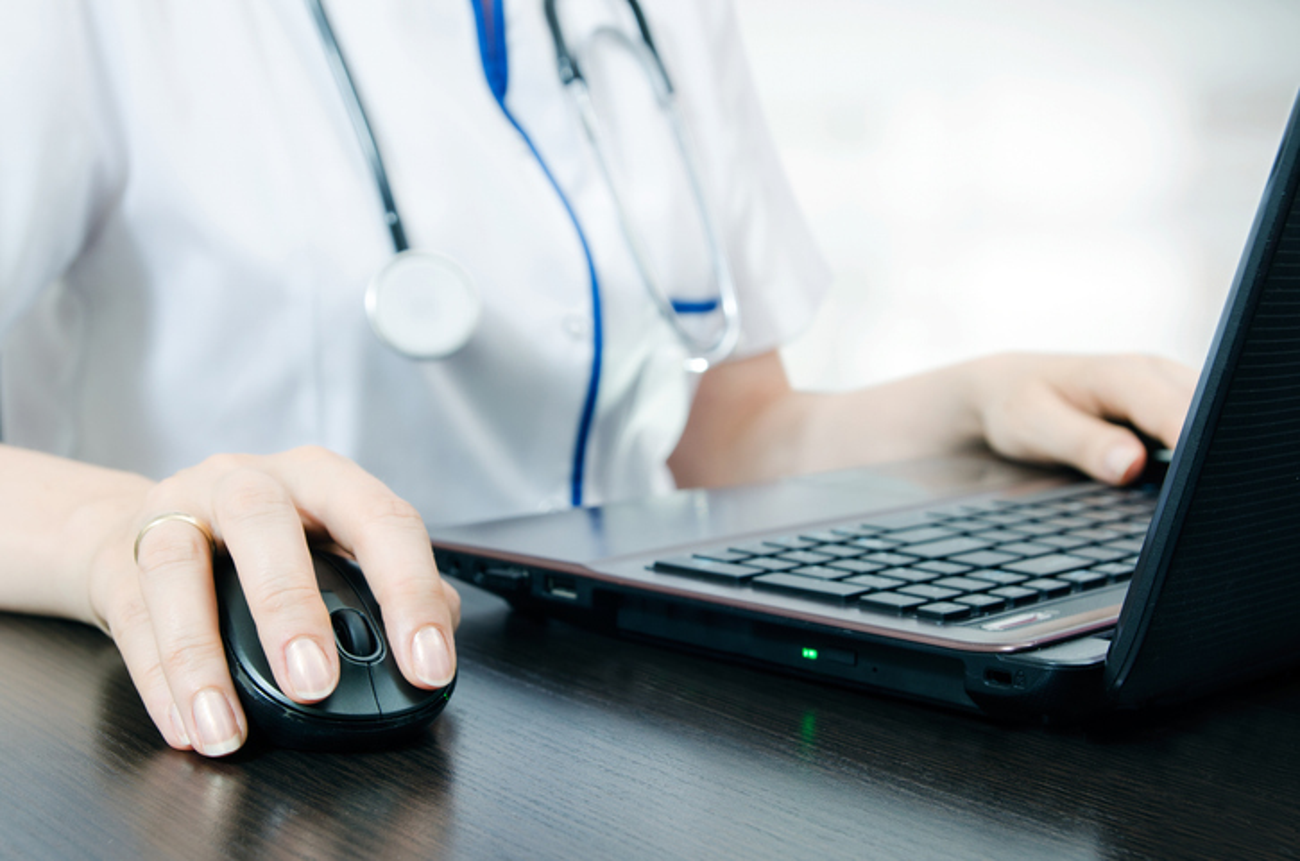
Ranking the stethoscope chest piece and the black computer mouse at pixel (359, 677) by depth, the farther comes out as the stethoscope chest piece.
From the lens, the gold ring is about 45 cm away.
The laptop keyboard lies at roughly 50 cm from the camera.
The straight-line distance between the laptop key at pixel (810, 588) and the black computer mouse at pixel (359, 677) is 13 cm.
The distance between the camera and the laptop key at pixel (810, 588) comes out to 45 cm.
